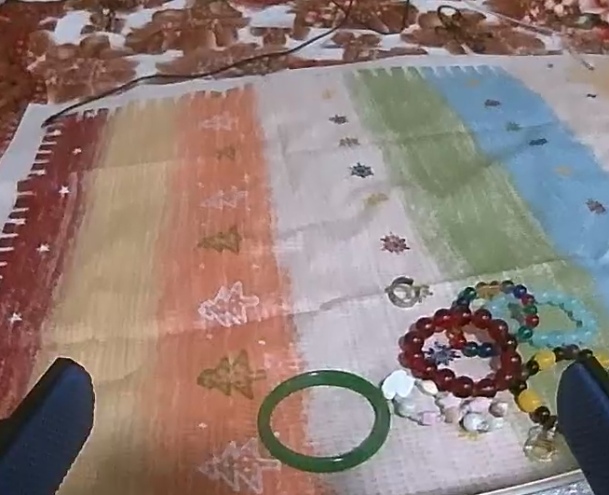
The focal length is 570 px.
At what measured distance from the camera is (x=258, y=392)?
0.341 metres

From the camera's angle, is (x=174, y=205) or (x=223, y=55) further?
(x=223, y=55)

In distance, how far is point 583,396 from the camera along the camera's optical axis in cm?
9.9

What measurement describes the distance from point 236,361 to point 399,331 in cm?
10.9

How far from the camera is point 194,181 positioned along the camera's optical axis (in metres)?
0.540

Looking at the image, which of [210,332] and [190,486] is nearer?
[190,486]

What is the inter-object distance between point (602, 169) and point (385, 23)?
19.18 inches

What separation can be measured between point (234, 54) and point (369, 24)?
23.1cm

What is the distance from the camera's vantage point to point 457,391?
330mm

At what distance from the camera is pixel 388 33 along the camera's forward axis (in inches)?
33.63

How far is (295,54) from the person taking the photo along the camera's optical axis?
0.790 meters

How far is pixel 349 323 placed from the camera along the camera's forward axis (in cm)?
38.5

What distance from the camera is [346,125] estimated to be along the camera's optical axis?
61.4 cm

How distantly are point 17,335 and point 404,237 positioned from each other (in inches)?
12.30

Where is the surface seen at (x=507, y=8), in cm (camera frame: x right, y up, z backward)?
(36.0, 41.9, -90.5)

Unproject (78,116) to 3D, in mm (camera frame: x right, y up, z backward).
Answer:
(-290, 163, -679)

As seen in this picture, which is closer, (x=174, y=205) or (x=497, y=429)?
(x=497, y=429)

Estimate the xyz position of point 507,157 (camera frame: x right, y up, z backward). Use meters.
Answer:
(0.203, 0.089, -0.543)

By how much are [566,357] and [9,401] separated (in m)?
0.369

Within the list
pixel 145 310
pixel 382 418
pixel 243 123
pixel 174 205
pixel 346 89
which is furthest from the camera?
pixel 346 89

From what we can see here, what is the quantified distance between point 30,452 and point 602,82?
31.35 inches

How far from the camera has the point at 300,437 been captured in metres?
0.311

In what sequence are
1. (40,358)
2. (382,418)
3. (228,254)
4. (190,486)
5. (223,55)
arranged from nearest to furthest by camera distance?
(190,486)
(382,418)
(40,358)
(228,254)
(223,55)
